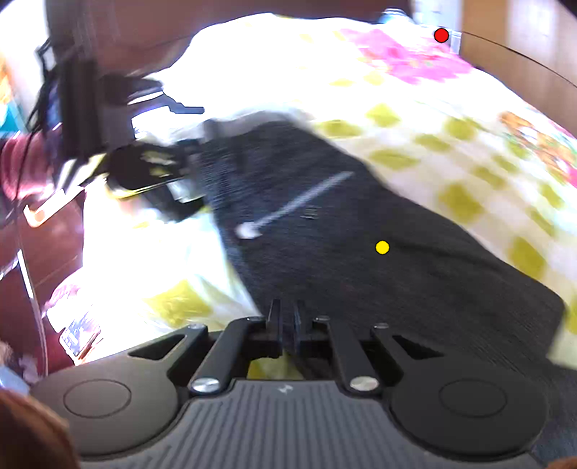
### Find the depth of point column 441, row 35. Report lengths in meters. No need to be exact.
1.03 m

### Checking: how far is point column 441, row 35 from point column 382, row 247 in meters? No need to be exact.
1.70 m

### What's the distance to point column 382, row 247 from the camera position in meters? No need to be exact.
0.22 m

